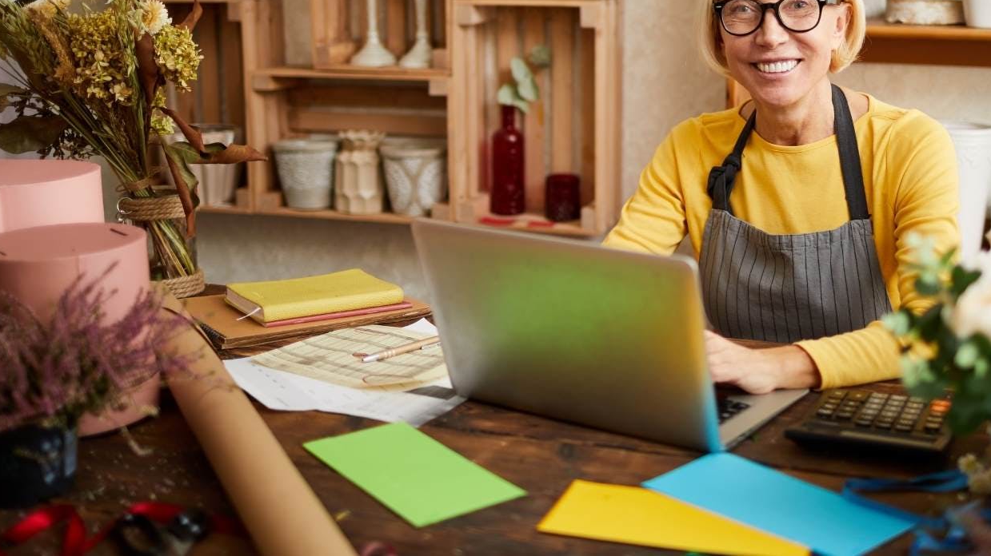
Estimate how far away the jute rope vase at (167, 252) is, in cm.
182.7
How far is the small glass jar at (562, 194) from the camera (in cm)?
327.3
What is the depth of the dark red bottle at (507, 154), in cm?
332.6
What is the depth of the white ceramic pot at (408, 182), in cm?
331.4
